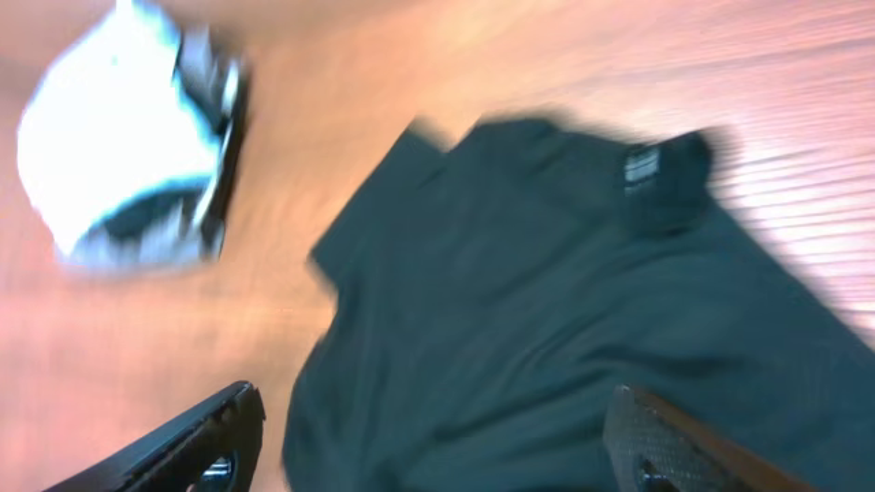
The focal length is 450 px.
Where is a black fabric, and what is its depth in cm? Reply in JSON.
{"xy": [517, 306], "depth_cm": 41.0}
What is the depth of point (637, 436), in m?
0.082
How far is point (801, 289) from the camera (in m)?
0.326
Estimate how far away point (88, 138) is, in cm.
55.5
